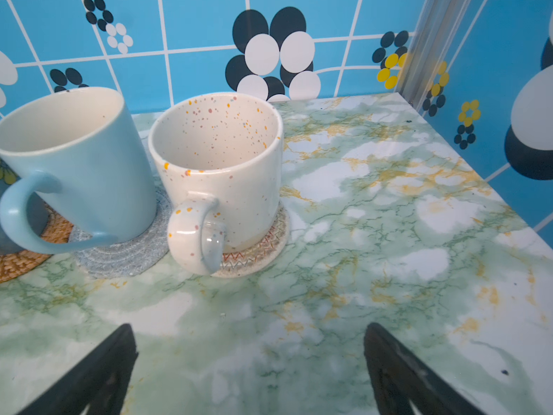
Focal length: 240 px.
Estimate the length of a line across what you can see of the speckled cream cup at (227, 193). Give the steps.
Actual span: about 11.8 cm
Opposite edges: (207, 94), (239, 250)
Span in the image = sqrt((239 - 207)^2 + (250 - 94)^2) = 159 px
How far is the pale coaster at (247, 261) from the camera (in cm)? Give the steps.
Actual span: about 7.4 cm
Opposite edges: (226, 277), (289, 220)
Span in the image = sqrt((289 - 226)^2 + (277 - 220)^2) = 85 px
Depth = focal length * actual span / span in the image = 240 * 7.4 / 85 = 20.9 cm
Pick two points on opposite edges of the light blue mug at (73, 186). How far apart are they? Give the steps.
Actual span: about 11.7 cm
Opposite edges: (57, 92), (85, 248)
Span in the image = sqrt((85 - 57)^2 + (248 - 92)^2) = 158 px
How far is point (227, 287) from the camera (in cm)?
19.0
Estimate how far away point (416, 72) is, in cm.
37.3
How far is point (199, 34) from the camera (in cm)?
36.0
